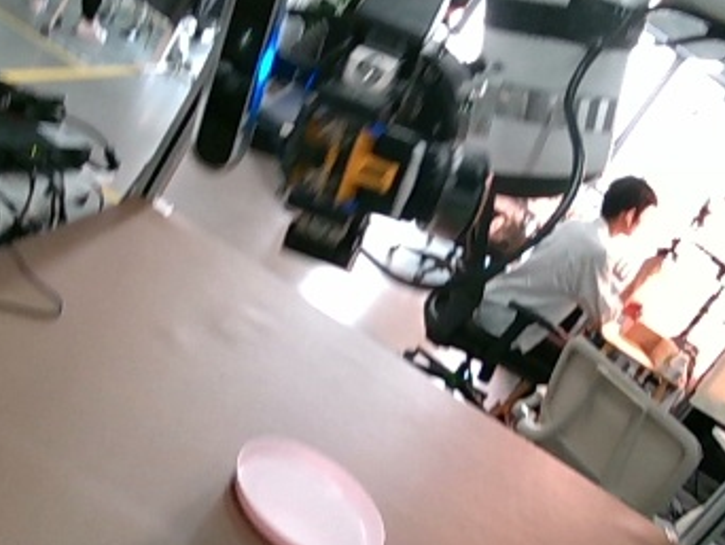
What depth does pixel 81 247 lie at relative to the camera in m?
1.172

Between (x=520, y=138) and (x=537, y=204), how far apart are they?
0.072 metres

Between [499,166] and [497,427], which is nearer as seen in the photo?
[499,166]

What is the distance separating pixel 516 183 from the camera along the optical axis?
18.88 inches

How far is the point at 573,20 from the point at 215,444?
0.630 metres

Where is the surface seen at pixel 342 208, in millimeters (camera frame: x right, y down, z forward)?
(-10, -33, 433)

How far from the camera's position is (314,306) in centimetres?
151.7

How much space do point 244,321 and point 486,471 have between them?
0.452 metres

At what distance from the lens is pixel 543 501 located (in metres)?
1.334

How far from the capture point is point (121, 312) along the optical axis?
3.491 feet

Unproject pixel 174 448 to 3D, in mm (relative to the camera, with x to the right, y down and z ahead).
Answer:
(-197, 186, 864)

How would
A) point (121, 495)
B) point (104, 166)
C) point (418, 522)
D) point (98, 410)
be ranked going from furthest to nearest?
1. point (104, 166)
2. point (418, 522)
3. point (98, 410)
4. point (121, 495)

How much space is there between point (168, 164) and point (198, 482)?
81.2 cm

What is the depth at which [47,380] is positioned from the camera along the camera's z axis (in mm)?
845

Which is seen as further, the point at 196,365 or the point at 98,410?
the point at 196,365

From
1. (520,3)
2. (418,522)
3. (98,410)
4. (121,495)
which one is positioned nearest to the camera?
(520,3)

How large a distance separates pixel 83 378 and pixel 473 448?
2.292 ft

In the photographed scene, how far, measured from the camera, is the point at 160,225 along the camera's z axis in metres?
1.430

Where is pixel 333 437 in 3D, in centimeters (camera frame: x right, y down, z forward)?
(-3.8, 22.2, 109.6)

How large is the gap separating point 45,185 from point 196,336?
384mm

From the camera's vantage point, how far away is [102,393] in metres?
0.882

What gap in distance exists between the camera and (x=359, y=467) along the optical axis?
3.485 ft

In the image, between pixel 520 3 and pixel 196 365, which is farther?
pixel 196 365
